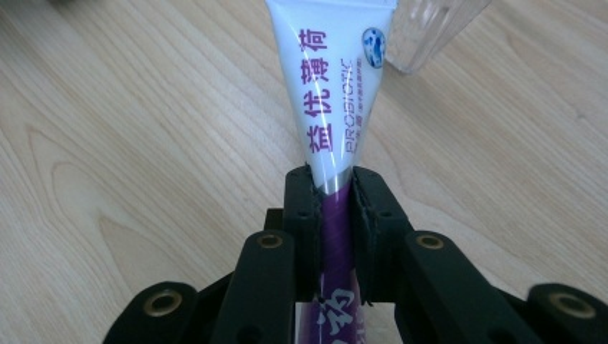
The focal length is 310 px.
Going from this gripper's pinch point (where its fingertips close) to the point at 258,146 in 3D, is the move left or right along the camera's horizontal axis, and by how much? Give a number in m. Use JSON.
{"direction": "left", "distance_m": 0.033}

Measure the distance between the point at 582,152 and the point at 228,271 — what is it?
19.1 centimetres

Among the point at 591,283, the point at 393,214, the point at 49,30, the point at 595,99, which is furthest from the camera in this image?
the point at 49,30

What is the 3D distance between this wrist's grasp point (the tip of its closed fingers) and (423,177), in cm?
7.2

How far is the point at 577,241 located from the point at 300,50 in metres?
0.161

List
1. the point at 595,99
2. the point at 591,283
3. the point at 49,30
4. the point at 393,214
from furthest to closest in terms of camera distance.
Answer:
the point at 49,30 → the point at 595,99 → the point at 591,283 → the point at 393,214

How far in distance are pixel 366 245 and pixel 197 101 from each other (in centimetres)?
13.7

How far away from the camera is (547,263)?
148 millimetres

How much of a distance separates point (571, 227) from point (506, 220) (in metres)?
0.031

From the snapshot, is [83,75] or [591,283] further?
[83,75]

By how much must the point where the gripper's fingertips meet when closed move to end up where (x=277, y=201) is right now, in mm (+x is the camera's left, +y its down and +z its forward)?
(22, 9, 48)

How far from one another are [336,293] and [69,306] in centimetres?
14.2

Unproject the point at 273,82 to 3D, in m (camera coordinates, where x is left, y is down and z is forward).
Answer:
(0.017, -0.051, 0.177)

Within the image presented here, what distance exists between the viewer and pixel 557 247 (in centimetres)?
15.0

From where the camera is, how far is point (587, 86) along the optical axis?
16.9cm

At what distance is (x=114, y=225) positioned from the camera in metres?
0.160

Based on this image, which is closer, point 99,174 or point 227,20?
point 99,174

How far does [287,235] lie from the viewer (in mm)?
73

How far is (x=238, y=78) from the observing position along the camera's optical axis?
7.04 inches

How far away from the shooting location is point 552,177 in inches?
6.21

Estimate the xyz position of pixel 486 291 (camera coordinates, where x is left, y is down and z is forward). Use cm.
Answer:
(-3.2, 2.1, 5.5)

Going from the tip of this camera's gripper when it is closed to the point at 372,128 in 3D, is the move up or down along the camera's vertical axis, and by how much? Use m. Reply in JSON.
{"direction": "up", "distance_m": 0.030}

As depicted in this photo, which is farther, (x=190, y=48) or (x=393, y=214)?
(x=190, y=48)

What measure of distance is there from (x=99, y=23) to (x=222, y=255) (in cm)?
16.4

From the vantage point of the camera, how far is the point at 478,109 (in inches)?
6.62

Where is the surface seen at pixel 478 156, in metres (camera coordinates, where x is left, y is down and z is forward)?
(-0.091, -0.008, 0.162)

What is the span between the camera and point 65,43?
0.621ft
